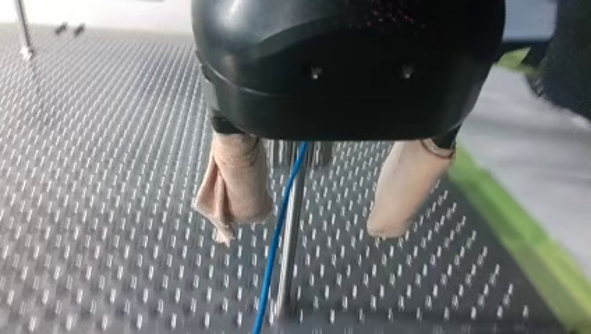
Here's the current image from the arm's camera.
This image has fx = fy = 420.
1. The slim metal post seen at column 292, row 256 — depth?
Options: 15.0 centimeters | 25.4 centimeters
25.4 centimeters
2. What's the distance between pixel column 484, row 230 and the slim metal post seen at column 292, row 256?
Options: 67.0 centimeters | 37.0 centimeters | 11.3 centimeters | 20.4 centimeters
20.4 centimeters
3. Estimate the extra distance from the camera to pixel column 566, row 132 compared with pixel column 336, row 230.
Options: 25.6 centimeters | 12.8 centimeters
25.6 centimeters
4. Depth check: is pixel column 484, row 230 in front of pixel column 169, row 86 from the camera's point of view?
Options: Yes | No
Yes
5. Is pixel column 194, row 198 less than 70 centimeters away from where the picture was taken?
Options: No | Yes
Yes
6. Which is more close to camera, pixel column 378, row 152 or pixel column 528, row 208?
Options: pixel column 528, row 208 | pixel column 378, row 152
pixel column 528, row 208
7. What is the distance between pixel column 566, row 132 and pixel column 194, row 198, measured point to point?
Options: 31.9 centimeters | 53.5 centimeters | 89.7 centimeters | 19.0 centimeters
53.5 centimeters
